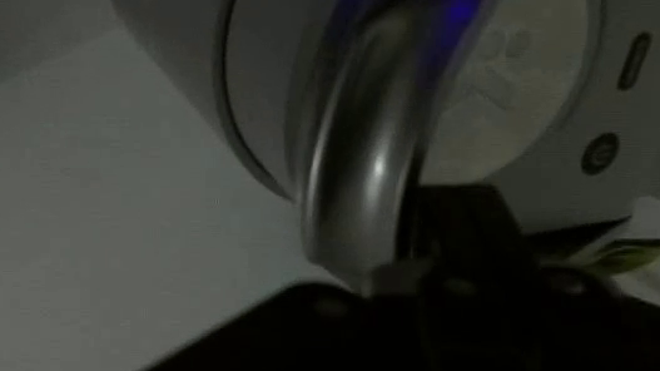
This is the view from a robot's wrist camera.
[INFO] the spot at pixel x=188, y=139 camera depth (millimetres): 581
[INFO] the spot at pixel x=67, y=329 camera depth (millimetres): 609
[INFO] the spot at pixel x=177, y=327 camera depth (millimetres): 661
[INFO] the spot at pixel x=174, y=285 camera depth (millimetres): 638
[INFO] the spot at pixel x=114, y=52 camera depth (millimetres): 519
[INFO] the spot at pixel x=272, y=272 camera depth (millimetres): 683
